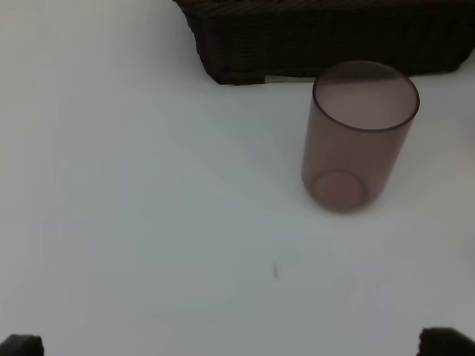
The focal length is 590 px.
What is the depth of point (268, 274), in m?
0.417
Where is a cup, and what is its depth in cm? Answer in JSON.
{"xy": [359, 136], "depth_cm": 37.5}
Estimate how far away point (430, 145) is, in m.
0.495
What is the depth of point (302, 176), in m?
0.460
